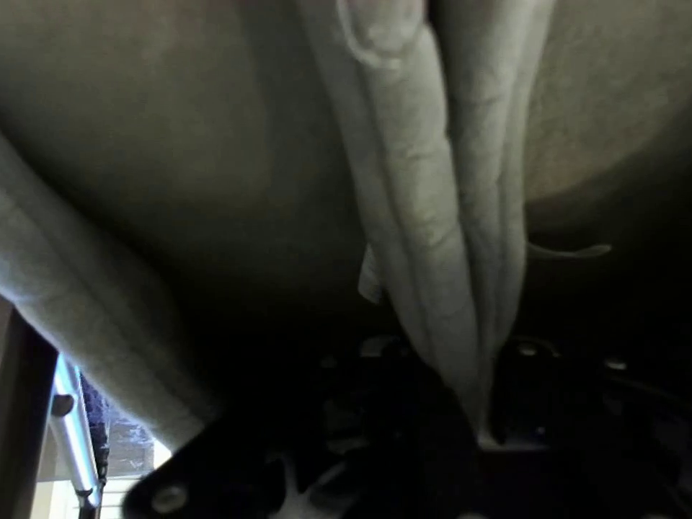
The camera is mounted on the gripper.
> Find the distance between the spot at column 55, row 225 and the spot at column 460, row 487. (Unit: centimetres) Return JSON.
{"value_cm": 8.8}
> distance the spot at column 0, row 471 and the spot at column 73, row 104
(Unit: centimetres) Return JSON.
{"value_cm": 8.7}
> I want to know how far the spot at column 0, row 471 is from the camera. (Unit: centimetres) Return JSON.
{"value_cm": 12.2}
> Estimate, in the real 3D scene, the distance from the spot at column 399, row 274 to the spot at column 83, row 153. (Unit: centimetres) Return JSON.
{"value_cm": 6.7}
